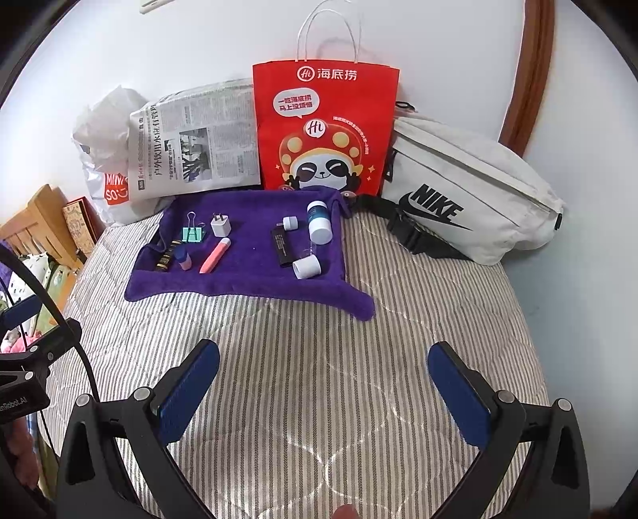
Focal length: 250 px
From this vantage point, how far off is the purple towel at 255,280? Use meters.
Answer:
Roughly 0.309 m.
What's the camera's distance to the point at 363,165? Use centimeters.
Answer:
40.7 cm or so.
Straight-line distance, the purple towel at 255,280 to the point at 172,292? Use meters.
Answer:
Close to 0.153 m.
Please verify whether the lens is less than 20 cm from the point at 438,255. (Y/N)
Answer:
N
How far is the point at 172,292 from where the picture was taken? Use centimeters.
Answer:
Approximately 33.2 cm.
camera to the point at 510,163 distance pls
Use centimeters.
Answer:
Somewhere near 26.2 cm.
